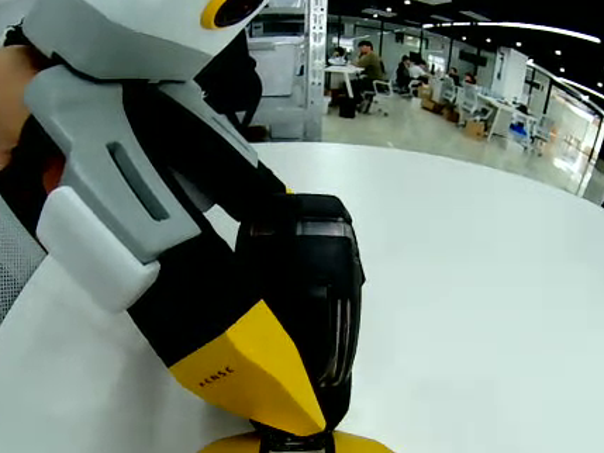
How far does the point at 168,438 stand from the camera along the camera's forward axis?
0.360 feet

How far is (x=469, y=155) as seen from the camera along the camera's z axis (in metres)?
2.913

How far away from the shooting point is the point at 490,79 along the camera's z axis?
4299 mm

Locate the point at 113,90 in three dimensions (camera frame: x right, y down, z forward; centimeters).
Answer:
(-5.7, -4.6, 7.3)

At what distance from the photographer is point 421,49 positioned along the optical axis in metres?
4.671

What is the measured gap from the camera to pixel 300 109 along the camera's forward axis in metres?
1.020

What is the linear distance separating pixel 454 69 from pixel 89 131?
6.280 m

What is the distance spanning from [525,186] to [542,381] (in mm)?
423

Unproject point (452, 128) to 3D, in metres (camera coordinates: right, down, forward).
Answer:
(2.189, -1.547, 3.871)

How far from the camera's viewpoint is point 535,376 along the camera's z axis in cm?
13.5

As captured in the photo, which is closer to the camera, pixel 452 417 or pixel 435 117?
pixel 452 417

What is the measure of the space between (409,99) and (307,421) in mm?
5755

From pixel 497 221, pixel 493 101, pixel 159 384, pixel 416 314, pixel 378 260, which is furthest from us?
pixel 493 101

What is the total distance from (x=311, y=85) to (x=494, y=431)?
908 mm

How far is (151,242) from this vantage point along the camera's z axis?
61 millimetres

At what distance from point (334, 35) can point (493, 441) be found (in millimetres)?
5909

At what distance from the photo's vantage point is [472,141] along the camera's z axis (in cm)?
350.1

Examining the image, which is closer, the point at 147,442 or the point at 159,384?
the point at 147,442

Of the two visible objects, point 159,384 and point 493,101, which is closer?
point 159,384

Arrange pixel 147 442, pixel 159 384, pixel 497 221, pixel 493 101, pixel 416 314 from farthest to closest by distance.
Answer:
1. pixel 493 101
2. pixel 497 221
3. pixel 416 314
4. pixel 159 384
5. pixel 147 442

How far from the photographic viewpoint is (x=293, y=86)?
3.420 ft

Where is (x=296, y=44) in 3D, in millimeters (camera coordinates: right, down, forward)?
(-18, -669, 936)

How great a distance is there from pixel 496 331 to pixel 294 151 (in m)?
0.363
